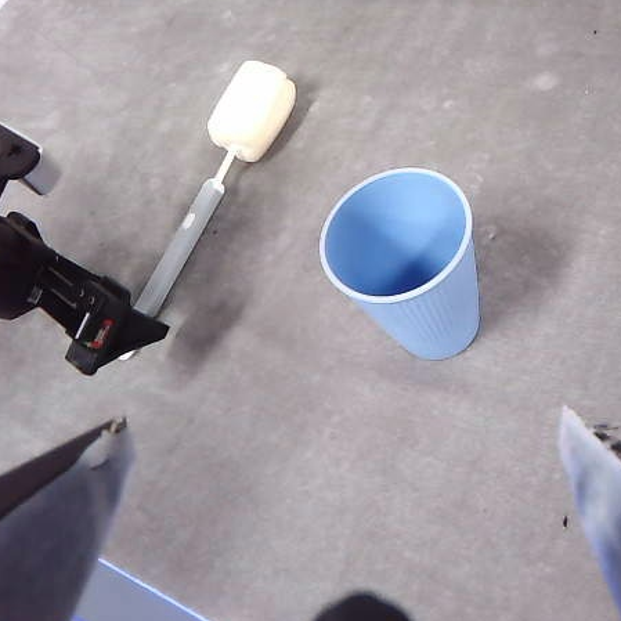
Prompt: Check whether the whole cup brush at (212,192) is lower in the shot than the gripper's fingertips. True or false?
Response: False.

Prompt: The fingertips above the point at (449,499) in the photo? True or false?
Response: True.

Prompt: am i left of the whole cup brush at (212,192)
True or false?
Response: False.

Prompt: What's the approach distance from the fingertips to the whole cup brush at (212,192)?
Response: 41.1 centimetres.

